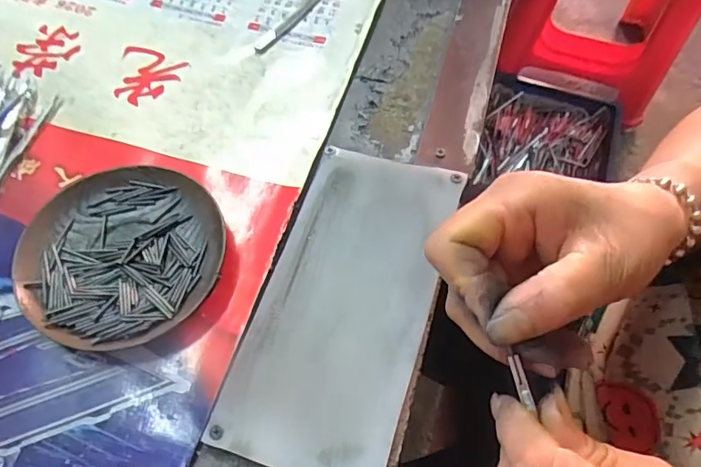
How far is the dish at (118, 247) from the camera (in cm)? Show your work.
Edges: (12, 260), (224, 260)
Physical size ≈ 12.5 cm
Size in pixels = 224 - 12 = 212 px
Focal length ≈ 510 px
Distance = focal length * physical size / size in pixels = 510 * 12.5 / 212 = 30.1 cm
